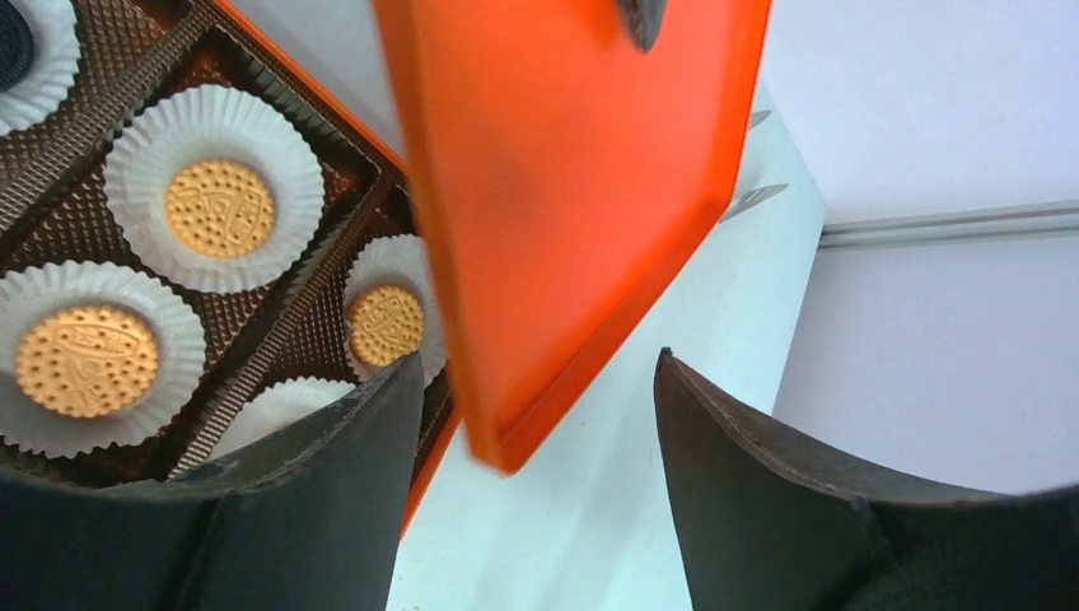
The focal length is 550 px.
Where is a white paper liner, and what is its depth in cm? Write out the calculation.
Position in the image: (46, 289)
Endpoints: (103, 264), (103, 446)
Apparent size = 446 - 264 = 182 px
Actual size ≈ 7.8 cm
Depth = focal length × actual size / apparent size = 550 × 7.8 / 182 = 23.6 cm
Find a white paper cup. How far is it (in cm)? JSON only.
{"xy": [32, 101], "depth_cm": 21.7}
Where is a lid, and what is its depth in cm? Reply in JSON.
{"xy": [574, 134], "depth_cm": 23.0}
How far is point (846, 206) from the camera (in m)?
0.786
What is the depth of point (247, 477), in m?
0.072
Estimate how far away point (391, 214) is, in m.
0.309
